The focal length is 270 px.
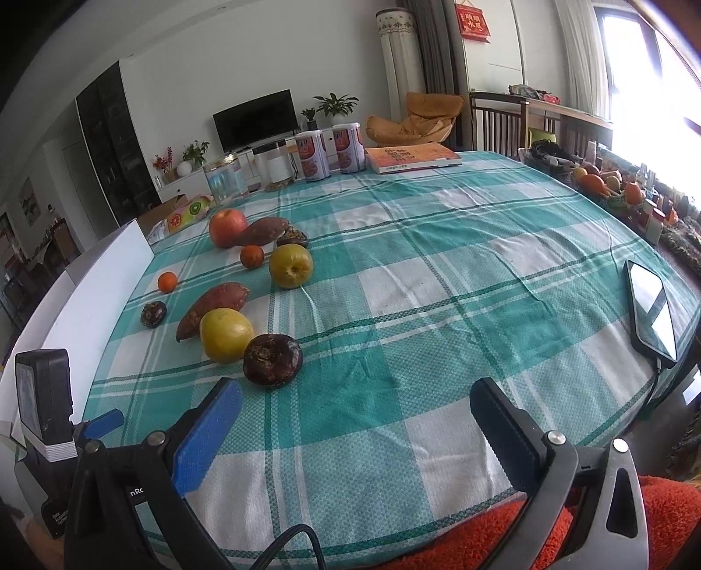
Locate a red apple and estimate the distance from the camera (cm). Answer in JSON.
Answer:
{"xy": [227, 227], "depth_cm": 38.4}

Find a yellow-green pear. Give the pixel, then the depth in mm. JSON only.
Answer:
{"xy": [227, 334], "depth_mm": 210}

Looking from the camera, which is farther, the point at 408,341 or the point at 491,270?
the point at 491,270

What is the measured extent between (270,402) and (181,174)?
320.6 centimetres

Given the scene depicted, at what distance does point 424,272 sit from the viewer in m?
0.28

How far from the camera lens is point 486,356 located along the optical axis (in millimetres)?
194

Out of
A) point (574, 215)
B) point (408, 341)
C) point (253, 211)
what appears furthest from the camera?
point (253, 211)

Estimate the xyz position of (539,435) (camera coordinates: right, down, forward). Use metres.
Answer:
(0.058, 0.042, 0.062)

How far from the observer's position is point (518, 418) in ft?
0.24

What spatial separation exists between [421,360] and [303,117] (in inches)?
117.60

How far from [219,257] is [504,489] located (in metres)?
0.46

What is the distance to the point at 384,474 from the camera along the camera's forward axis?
144 mm

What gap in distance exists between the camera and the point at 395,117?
7.558 ft

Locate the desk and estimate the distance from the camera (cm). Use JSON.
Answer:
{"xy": [438, 272], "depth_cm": 27.8}

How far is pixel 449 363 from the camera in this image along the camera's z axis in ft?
0.65

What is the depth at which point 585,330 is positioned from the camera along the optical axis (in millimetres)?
185

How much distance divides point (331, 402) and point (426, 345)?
87 mm

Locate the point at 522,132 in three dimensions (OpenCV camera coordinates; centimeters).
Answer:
(119.6, -120.8, 136.7)

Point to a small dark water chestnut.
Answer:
(154, 315)

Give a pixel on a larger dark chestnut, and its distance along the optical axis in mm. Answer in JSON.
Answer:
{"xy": [273, 360], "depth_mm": 198}

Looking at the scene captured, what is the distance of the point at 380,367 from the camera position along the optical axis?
0.673 feet

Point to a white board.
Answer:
[88,298]

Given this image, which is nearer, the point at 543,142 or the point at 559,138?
the point at 543,142
